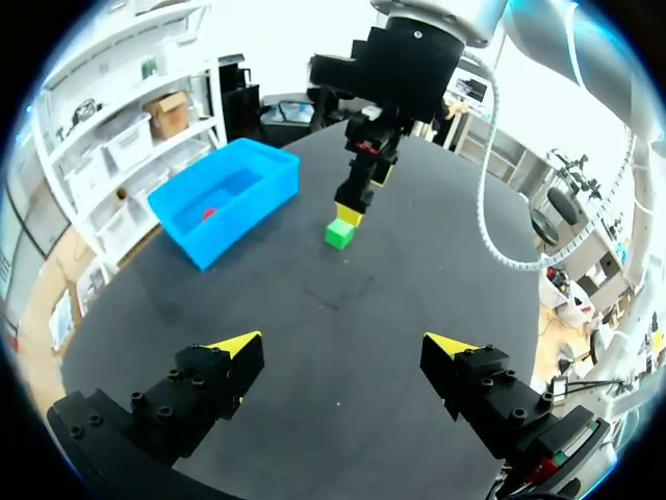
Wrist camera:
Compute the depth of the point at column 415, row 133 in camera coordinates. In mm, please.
1523
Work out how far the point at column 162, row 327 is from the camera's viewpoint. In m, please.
0.207
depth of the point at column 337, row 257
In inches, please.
12.3
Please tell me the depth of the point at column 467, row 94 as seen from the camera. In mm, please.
1759
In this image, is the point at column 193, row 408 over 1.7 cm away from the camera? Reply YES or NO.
YES
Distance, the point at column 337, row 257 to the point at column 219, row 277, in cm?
17.0
